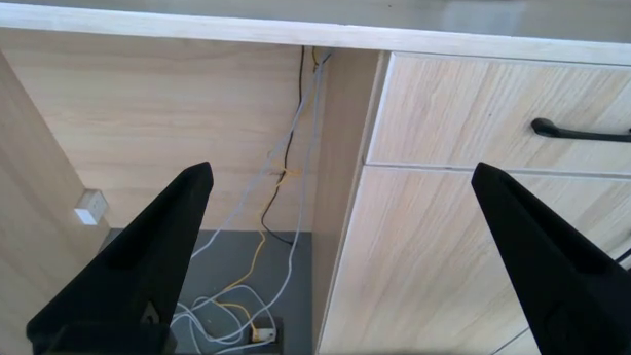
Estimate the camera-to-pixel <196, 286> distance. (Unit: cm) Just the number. 110.6
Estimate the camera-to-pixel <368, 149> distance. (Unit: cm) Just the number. 32.8
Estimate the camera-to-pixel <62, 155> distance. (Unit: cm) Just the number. 99.6
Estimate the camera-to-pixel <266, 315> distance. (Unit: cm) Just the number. 105.8
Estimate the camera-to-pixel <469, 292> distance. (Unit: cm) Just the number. 53.9
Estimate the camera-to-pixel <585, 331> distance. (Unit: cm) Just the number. 7.6
